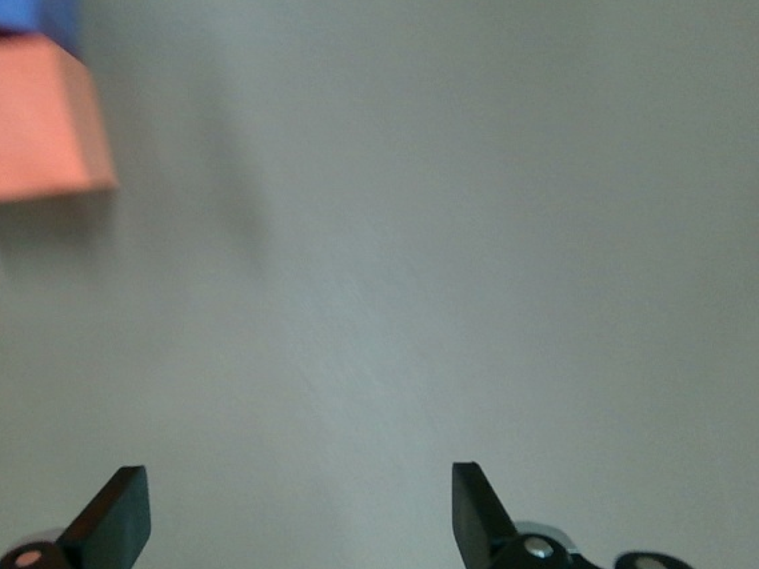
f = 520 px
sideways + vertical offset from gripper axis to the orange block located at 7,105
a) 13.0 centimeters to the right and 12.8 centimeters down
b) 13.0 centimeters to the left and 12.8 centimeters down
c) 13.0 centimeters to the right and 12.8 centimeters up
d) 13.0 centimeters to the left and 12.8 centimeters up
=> d
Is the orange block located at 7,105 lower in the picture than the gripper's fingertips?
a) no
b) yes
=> a
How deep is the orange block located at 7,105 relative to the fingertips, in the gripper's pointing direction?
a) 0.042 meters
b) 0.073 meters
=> b
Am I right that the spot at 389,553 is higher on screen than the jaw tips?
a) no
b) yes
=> a
